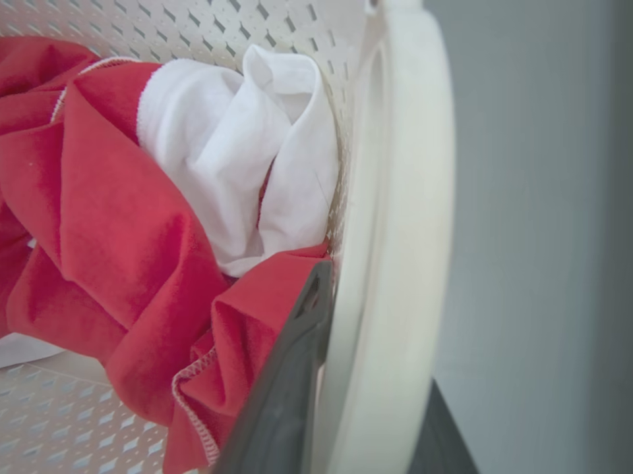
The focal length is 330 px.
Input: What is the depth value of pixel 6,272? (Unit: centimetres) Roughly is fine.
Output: Depth: 17 centimetres.
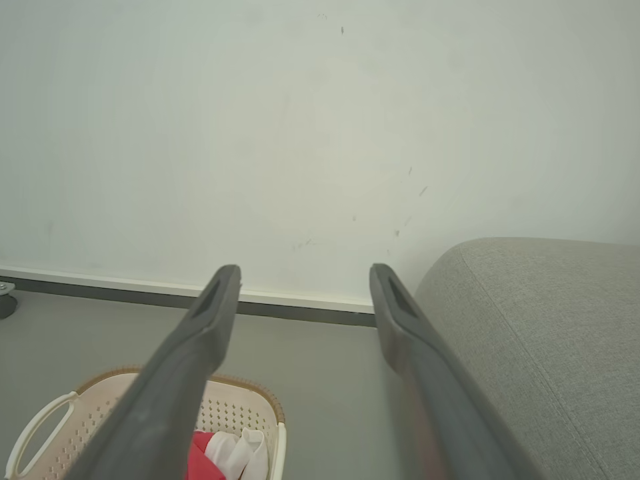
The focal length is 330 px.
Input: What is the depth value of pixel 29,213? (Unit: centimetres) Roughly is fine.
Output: Depth: 69 centimetres.
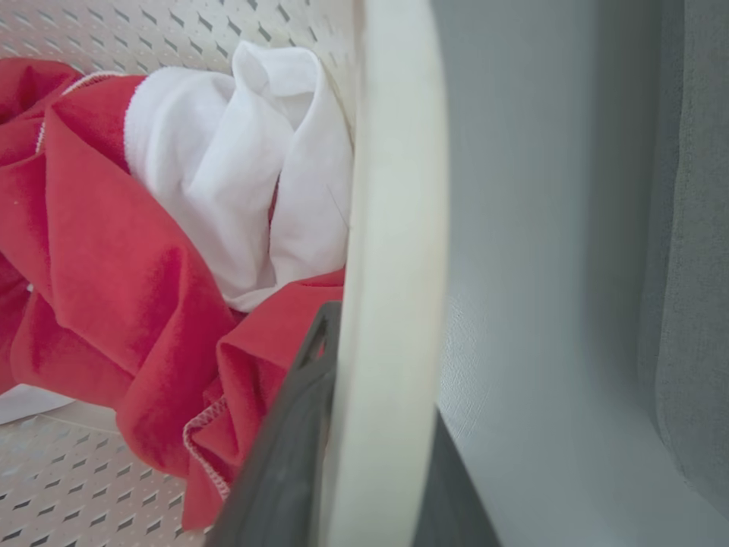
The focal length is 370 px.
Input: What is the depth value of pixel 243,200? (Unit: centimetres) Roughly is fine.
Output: Depth: 14 centimetres.
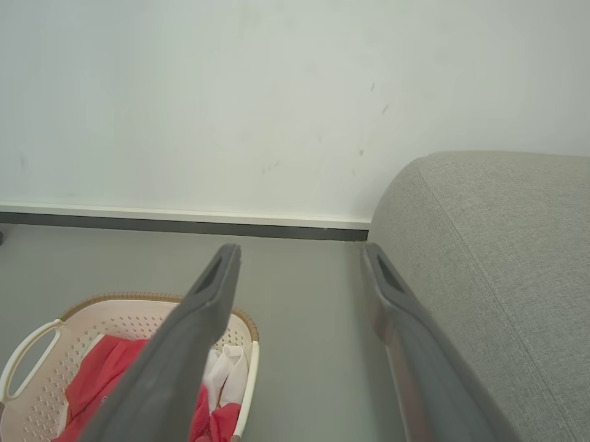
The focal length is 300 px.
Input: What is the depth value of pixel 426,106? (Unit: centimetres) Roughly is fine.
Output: Depth: 57 centimetres.
